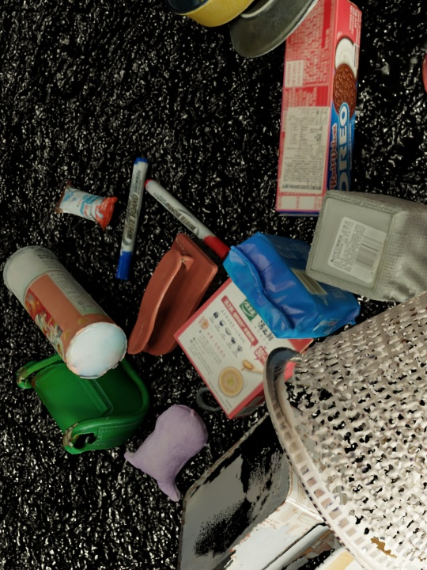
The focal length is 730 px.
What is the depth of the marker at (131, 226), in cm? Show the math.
Edge pixels: (141, 158), (122, 280)
Physical size parallel to the image plane: about 14.7 cm
Apparent size = sqrt((141 - 122)^2 + (280 - 158)^2) = 123 px
Distance = focal length * physical size / apparent size = 730 * 14.7 / 123 = 87.2 cm
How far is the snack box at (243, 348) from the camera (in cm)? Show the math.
Edge pixels: (297, 338), (228, 418)
Physical size parallel to the image plane: about 10.8 cm
Apparent size = sqrt((297 - 228)^2 + (418 - 338)^2) = 106 px
Distance = focal length * physical size / apparent size = 730 * 10.8 / 106 = 74.4 cm
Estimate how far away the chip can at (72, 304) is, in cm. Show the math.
Edge pixels: (10, 256), (113, 368)
Physical size parallel to the image plane: about 17.8 cm
Apparent size = sqrt((113 - 10)^2 + (368 - 256)^2) = 152 px
Distance = focal length * physical size / apparent size = 730 * 17.8 / 152 = 85.5 cm
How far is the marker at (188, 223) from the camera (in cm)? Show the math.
Edge pixels: (146, 181), (227, 255)
Physical size parallel to the image plane: about 12.4 cm
Apparent size = sqrt((227 - 146)^2 + (255 - 181)^2) = 110 px
Distance = focal length * physical size / apparent size = 730 * 12.4 / 110 = 82.3 cm
